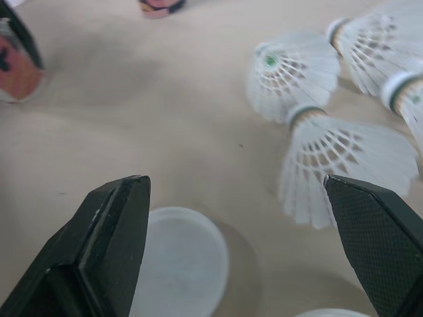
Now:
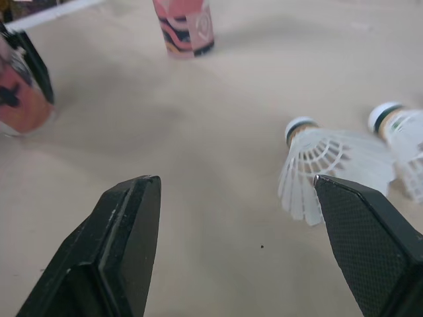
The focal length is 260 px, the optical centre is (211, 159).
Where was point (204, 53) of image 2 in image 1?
[177, 10]
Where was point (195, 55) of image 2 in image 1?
[169, 11]
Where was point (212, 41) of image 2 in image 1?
out of view
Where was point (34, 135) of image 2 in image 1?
[29, 100]
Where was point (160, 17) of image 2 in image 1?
out of view
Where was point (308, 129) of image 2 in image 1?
moved
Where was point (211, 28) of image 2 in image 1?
out of view
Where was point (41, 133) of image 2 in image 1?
[36, 98]
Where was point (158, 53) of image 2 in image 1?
[135, 16]
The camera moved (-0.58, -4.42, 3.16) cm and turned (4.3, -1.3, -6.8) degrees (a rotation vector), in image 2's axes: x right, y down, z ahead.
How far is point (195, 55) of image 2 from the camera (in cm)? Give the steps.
Same point in image 1: (169, 11)
Lens distortion: small
With the camera's turn undone = (169, 11) rotated by (-4.3, 1.3, 6.8) degrees = (192, 33)
Shift in y = 33 − 55 = -22 px
Pixels from centre = 33 − 159 = -126 px
Depth = (focal length × move down − pixels from centre × move ahead) ÷ shift = (260 × (-4.42) − (-126) × 3.16) ÷ (-22) = (-1149.2 − (-398.16)) ÷ (-22) = -751.04 ÷ (-22) = 34.1 cm
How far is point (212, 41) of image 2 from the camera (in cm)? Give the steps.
Same point in image 1: out of view, so can't triangulate
Depth by eye ≈ 34.5 cm
